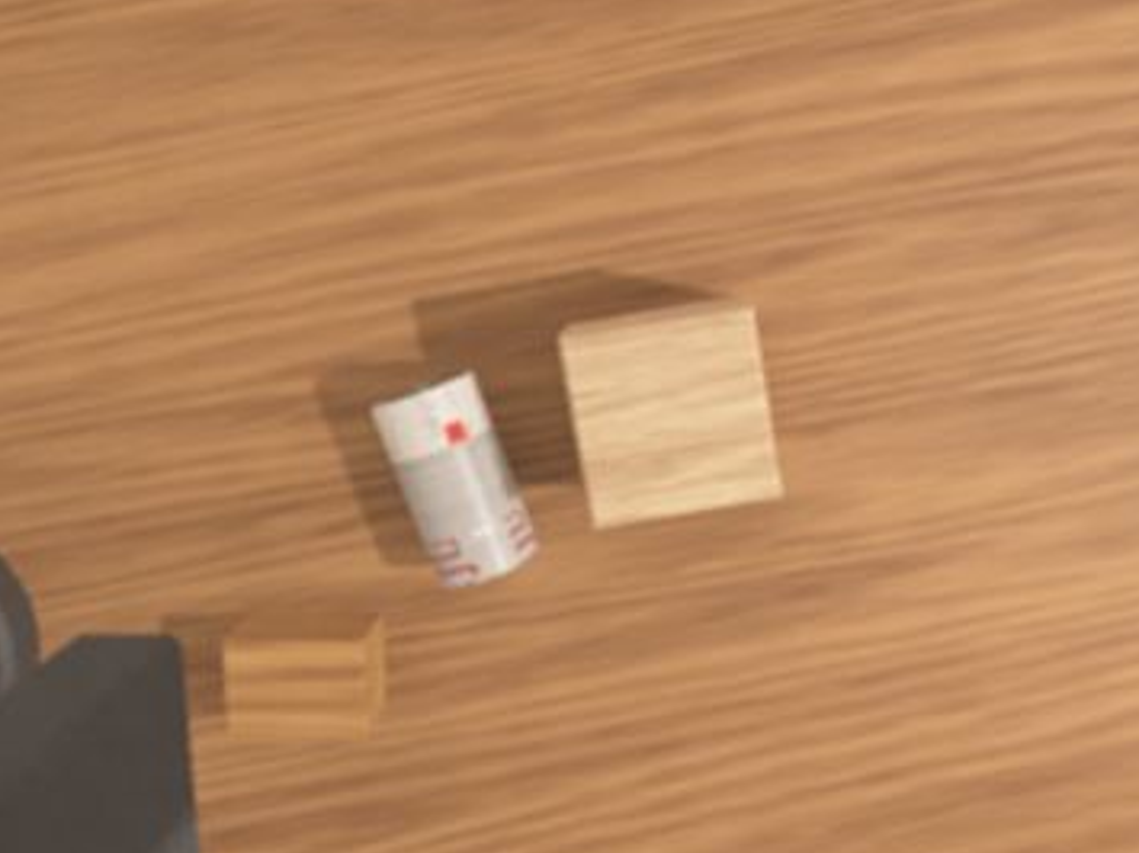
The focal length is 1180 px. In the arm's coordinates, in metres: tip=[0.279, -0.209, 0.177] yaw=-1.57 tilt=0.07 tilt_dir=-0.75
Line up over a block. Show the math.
Block: at (668, 412)
Where the gripper would land: (659, 402)
Gap right in the picture: about 0.003 m
Gap up in the picture: about -0.003 m
Picture right, in the arm's axes = (cos(yaw), sin(yaw)) = (cos(-1.57), sin(-1.57)) = (0.001, -1.000)
Picture up, in the arm's axes = (-sin(yaw), cos(yaw)) = (1.000, 0.001)
Move = gap right * picture right + gap up * picture up = 0.003 * (0.001, -1.000) + (-0.003) * (1.000, 0.001) = (-0.003, -0.003) m
Goal = tip + move = (0.279, -0.209) + (-0.003, -0.003) = (0.276, -0.212) m
Distance to move = sqrt((-0.003)^2 + (-0.003)^2) = 0.004 m
Already lined up (within 0.02 m)? 0.004 < 0.02, so yes
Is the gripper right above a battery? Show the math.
Battery: at (457, 479)
Where the gripper would land: (659, 402)
Gap right in the picture: about -0.061 m
Gap up in the picture: about -0.027 m
Picture right, in the arm's axes = (cos(yaw), sin(yaw)) = (cos(-1.57), sin(-1.57)) = (0.001, -1.000)
Picture up, in the arm's axes = (-sin(yaw), cos(yaw)) = (1.000, 0.001)
Move = gap right * picture right + gap up * picture up = -0.061 * (0.001, -1.000) + (-0.027) * (1.000, 0.001) = (-0.027, 0.061) m
Goal = tip + move = (0.279, -0.209) + (-0.027, 0.061) = (0.252, -0.148) m
Distance to move = sqrt((-0.027)^2 + 0.061^2) = 0.067 m
Lined up (within 0.02 m)? 0.067 >= 0.02, so no
